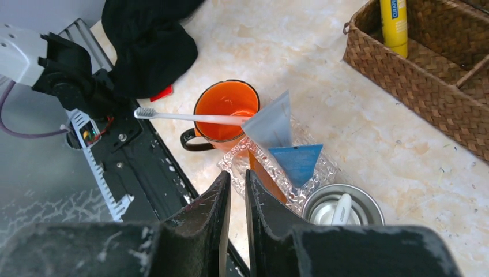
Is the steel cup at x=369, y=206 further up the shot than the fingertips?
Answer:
No.
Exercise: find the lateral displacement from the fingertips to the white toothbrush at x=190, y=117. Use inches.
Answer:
left by 2.5
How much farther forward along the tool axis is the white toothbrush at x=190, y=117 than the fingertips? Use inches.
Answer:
5.7
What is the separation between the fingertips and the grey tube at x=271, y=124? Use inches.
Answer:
3.4
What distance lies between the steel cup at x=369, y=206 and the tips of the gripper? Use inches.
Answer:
6.6
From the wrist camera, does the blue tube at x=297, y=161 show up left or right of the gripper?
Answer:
right
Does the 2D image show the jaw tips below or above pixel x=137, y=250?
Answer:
Above.
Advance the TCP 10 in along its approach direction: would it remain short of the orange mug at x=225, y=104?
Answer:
No.
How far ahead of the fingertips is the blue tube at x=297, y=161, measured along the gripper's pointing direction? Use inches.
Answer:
2.2
